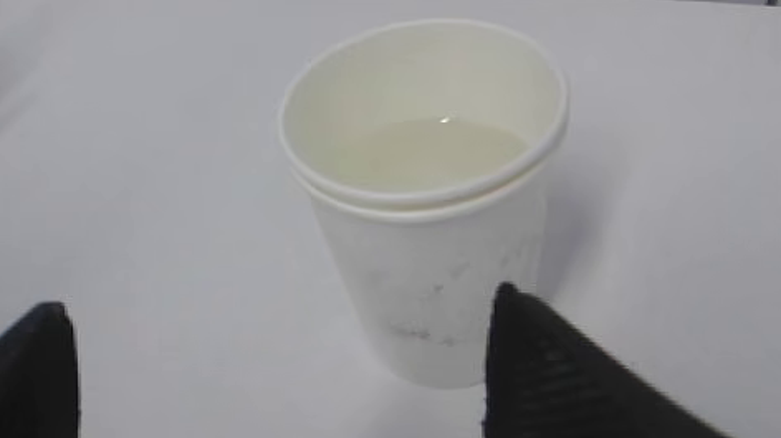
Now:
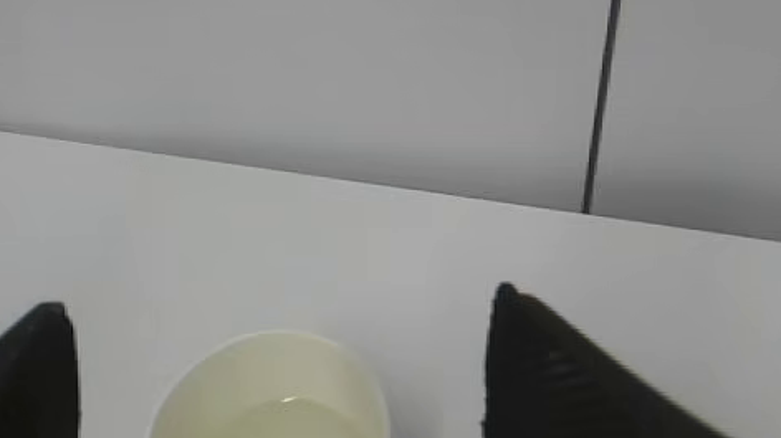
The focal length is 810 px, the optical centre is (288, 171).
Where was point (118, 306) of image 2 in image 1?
[243, 102]
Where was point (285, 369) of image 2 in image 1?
[439, 72]
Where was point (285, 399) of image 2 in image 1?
[436, 115]
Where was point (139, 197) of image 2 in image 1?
[265, 13]
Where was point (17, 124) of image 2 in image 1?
out of view
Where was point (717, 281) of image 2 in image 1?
out of view
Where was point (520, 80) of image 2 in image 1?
out of view
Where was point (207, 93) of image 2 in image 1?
out of view
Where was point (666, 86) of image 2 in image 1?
out of view
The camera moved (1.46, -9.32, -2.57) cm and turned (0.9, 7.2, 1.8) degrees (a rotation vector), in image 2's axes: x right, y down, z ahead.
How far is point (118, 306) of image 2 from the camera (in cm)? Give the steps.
In image 1: (243, 102)
Lens distortion: small
Without the rotation = (243, 102) rotated by (-0.9, -7.2, -1.8) degrees = (138, 117)
Parallax in y = 117 − 306 = -189 px
Pixels from centre = 117 − 171 = -54 px
Depth = (focal length × move down − pixels from centre × move ahead) ÷ parallax = (810 × (-9.32) − (-54) × (-2.57)) ÷ (-189) = (-7549.2 − 138.78) ÷ (-189) = -7687.98 ÷ (-189) = 40.7 cm
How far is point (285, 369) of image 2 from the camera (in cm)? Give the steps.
In image 1: (439, 72)
Lens distortion: small
Without the rotation = (439, 72) rotated by (-0.9, -7.2, -1.8) degrees = (332, 83)
Parallax in y = 83 − 369 = -286 px
Pixels from centre = 83 − 171 = -88 px
Depth = (focal length × move down − pixels from centre × move ahead) ÷ parallax = (810 × (-9.32) − (-88) × (-2.57)) ÷ (-286) = (-7549.2 − 226.16) ÷ (-286) = -7775.36 ÷ (-286) = 27.2 cm
